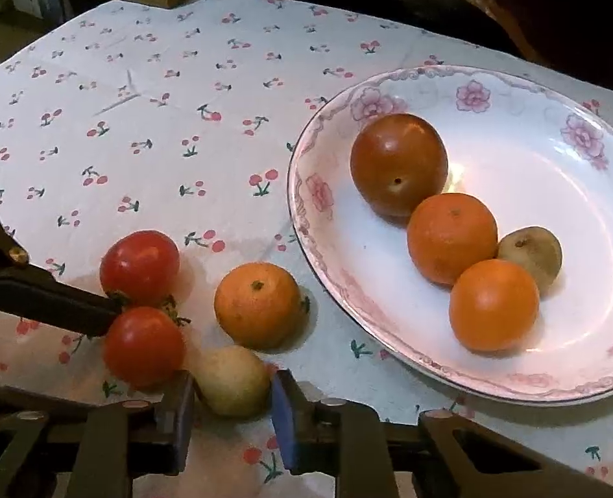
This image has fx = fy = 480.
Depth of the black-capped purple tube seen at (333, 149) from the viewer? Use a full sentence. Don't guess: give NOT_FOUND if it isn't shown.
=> NOT_FOUND
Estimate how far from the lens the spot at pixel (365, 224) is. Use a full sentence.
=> The spot at pixel (365, 224) has a depth from the camera of 20.2 centimeters.
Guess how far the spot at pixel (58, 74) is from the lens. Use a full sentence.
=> From where the picture was taken, the spot at pixel (58, 74) is about 29.6 centimeters away.
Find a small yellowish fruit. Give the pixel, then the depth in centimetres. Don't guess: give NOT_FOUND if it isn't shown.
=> (236, 381), 14.2 centimeters
